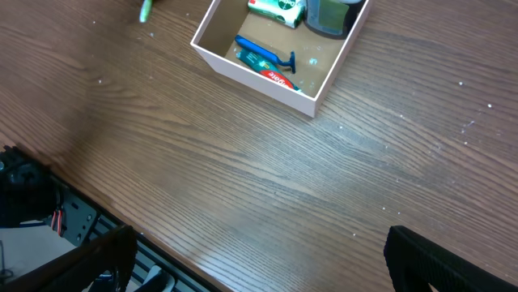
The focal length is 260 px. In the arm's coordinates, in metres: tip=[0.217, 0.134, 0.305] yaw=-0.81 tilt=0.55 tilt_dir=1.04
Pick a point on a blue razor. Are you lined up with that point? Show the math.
Blue razor: at (247, 45)
Where the gripper would land: (292, 188)
Error right in the picture ~ -0.070 m
Error up in the picture ~ 0.227 m
Picture right, in the arm's axes = (cos(yaw), sin(yaw)) = (cos(-0.81), sin(-0.81)) = (0.689, -0.724)
Picture up, in the arm's axes = (-sin(yaw), cos(yaw)) = (0.724, 0.689)
Move = error right * picture right + error up * picture up = -0.070 * (0.689, -0.724) + 0.227 * (0.724, 0.689) = (0.116, 0.207) m
Target = tip + move = (0.217, 0.134) + (0.116, 0.207) = (0.333, 0.341) m
Distance to move = sqrt(0.116**2 + 0.207**2) = 0.237 m
Lined up (within 0.02 m)? 0.237 >= 0.02, so no
